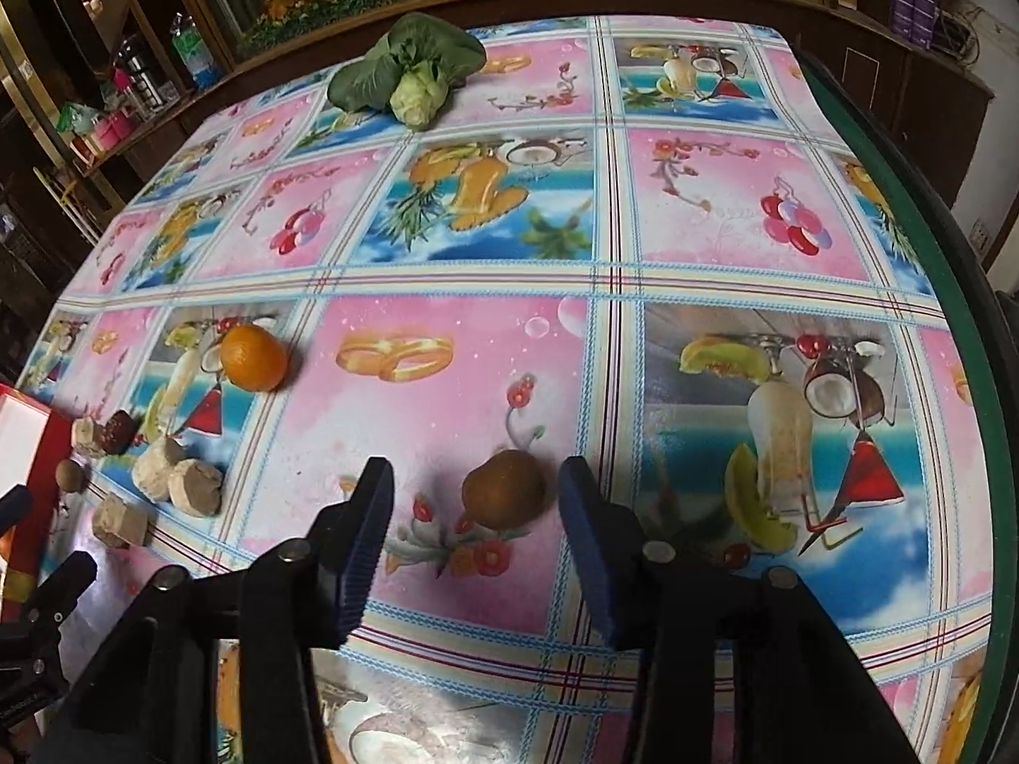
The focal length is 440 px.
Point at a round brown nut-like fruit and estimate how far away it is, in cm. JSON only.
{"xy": [504, 492], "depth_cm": 11.9}
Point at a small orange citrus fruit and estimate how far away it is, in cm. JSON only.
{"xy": [256, 361], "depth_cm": 16.5}
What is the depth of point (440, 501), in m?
0.141
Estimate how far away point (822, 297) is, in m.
0.144
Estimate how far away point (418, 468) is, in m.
0.150
